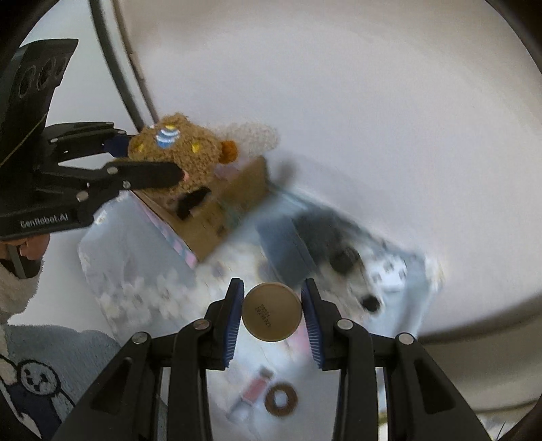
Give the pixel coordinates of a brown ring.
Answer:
(281, 400)

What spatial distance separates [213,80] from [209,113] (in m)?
0.07

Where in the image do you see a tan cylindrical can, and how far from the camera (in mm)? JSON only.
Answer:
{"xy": [271, 312], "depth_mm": 108}

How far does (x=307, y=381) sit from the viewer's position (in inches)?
8.53

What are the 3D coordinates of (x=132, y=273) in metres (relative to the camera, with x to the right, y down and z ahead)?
(-0.250, 0.082, 0.316)

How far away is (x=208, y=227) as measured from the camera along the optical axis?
10.73 inches

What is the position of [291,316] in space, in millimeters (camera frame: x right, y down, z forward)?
(12, 48, 108)

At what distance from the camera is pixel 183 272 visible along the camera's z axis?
312 millimetres

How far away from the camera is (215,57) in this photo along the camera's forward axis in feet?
0.68

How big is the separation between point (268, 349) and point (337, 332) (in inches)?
8.36

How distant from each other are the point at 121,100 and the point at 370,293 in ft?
2.08

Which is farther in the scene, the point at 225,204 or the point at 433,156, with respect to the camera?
the point at 225,204

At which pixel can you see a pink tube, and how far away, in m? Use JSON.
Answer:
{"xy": [254, 389], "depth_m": 0.214}

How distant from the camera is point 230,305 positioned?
92 mm

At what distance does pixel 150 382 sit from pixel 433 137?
25.0 cm

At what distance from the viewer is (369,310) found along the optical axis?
249 millimetres

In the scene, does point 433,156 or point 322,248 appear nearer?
point 433,156

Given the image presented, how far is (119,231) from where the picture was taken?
368 millimetres

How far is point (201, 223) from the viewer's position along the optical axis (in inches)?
10.05
